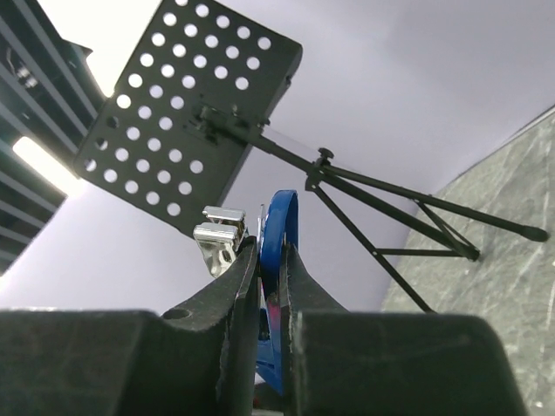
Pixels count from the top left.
> does the surface at (249, 274) sit closer to the lens than the surface at (98, 153) does
(yes/no)
yes
> So how far away from us is the surface at (199, 12) in this picture?
62.5 centimeters
> Range to the surface at (368, 166)?
97.8 centimeters
> Which is further into the scene, the surface at (56, 112) or the surface at (120, 133)?
the surface at (56, 112)
> Depth estimate for the surface at (468, 238), please.
61.5 centimeters
